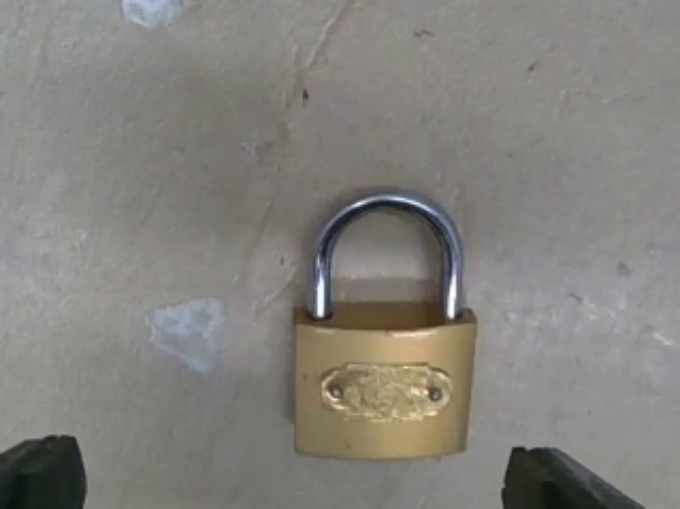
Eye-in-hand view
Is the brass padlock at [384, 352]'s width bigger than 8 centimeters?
no
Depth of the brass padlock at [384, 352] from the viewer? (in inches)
7.2 inches
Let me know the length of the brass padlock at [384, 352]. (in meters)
0.055 meters
